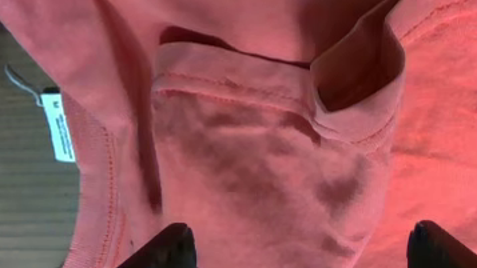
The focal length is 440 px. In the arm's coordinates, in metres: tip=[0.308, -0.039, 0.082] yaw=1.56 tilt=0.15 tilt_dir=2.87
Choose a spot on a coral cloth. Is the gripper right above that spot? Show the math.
Coral cloth: pixel (315, 104)
Going straight down, the gripper lands at: (292, 121)
Offset right in the picture ≈ 0.009 m
Offset up in the picture ≈ 0.007 m
Picture right, in the arm's axes = (cos(yaw), sin(yaw)) = (cos(1.56), sin(1.56)) = (0.011, 1.000)
Picture up, in the arm's axes = (-sin(yaw), cos(yaw)) = (-1.000, 0.011)
Move = offset right × picture right + offset up × picture up = 0.009 × (0.011, 1.000) + 0.007 × (-1.000, 0.011) = (-0.007, 0.009) m
Target = tip + move = (0.308, -0.039) + (-0.007, 0.009) = (0.301, -0.030) m
Distance to move = √((-0.007)² + 0.009²) = 0.011 m
Lined up (within 0.02 m)? 0.011 < 0.02, so yes
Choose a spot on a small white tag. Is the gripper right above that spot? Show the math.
Small white tag: pixel (51, 99)
Going straight down, the gripper lands at: (292, 121)
Offset right in the picture ≈ -0.100 m
Offset up in the picture ≈ 0.002 m
Picture right, in the arm's axes = (cos(yaw), sin(yaw)) = (cos(1.56), sin(1.56)) = (0.011, 1.000)
Picture up, in the arm's axes = (-sin(yaw), cos(yaw)) = (-1.000, 0.011)
Move = offset right × picture right + offset up × picture up = -0.100 × (0.011, 1.000) + 0.002 × (-1.000, 0.011) = (-0.003, -0.100) m
Target = tip + move = (0.308, -0.039) + (-0.003, -0.100) = (0.305, -0.139) m
Distance to move = √((-0.003)² + (-0.100)²) = 0.100 m
Lined up (within 0.02 m)? 0.100 ≥ 0.02, so no
